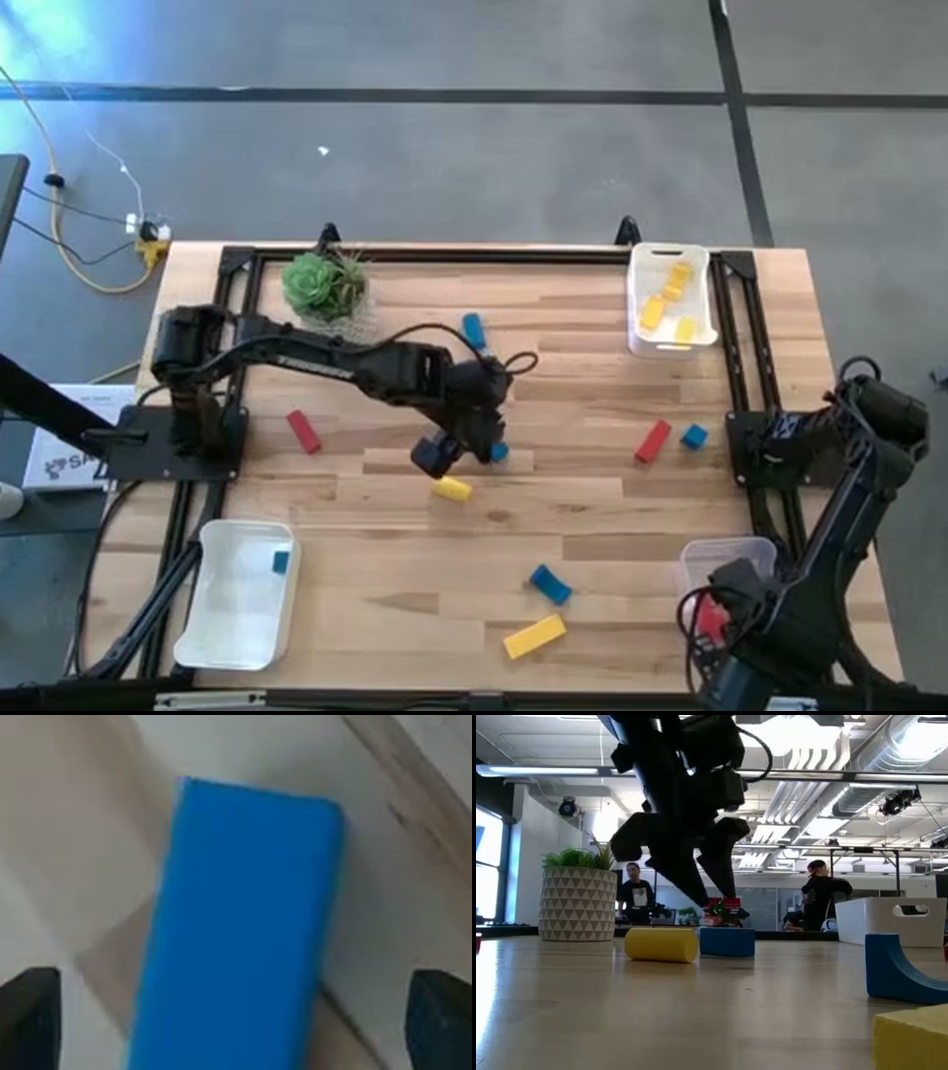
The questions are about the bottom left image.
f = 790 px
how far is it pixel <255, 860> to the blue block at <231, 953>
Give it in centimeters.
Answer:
1.7cm
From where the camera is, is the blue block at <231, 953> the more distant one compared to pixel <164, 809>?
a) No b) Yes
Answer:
a
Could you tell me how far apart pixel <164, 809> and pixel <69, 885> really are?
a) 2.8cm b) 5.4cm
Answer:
a
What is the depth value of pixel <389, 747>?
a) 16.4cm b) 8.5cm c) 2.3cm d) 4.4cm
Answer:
a
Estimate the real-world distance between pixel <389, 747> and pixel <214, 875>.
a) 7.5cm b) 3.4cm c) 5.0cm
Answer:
c
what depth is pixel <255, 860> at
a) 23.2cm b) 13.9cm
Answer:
b
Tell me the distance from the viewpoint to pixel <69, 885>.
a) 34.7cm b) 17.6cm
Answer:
b
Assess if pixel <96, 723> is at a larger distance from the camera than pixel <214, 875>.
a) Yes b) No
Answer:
a
